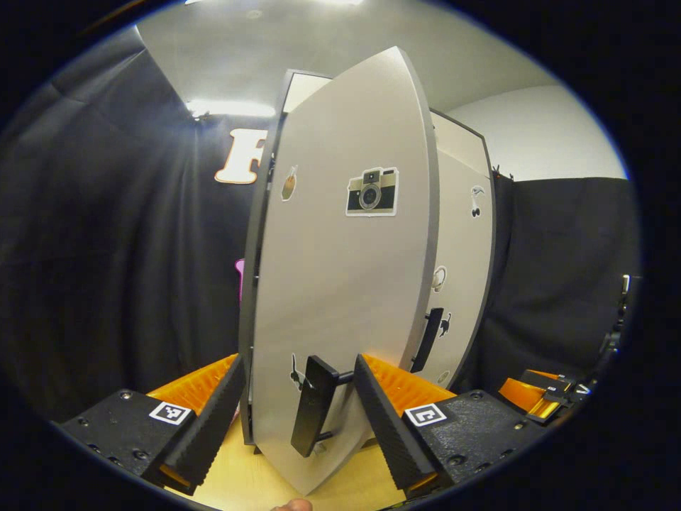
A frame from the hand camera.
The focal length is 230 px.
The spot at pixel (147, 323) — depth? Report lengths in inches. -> 20.6 in
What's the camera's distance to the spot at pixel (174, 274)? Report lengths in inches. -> 26.0 in
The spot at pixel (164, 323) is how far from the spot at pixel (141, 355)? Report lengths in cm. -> 17.4 cm
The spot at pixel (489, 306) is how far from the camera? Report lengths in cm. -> 100.7 cm
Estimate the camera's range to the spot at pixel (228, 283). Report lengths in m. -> 0.811 m
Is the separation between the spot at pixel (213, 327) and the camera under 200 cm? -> Yep
